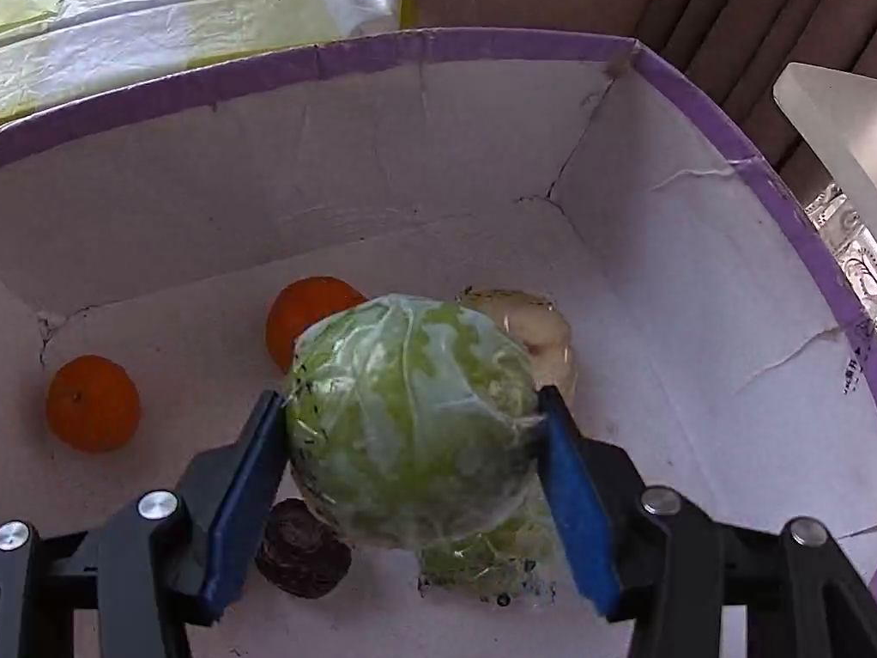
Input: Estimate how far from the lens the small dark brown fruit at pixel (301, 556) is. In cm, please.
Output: It's about 16.7 centimetres away.
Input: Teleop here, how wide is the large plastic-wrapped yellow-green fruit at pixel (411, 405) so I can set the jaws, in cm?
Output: Just about 4.9 centimetres.
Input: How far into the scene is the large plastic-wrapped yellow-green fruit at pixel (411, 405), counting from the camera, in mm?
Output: Estimated at 93 millimetres.
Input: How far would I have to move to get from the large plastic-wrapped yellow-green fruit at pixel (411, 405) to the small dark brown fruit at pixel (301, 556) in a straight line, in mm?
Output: Just about 113 millimetres.
